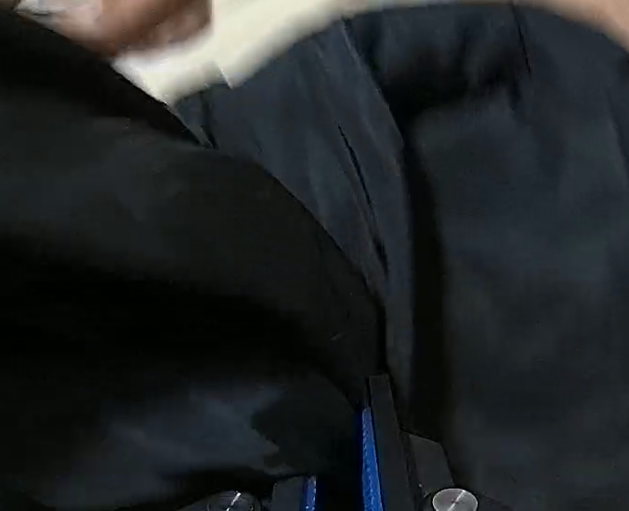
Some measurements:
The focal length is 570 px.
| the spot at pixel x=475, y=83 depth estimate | 7.2 in. |
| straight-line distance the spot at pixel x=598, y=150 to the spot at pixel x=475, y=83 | 2.1 in. |
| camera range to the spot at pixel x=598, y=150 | 5.8 in. |
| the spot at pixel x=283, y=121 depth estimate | 7.3 in. |
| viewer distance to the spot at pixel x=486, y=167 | 6.2 in. |
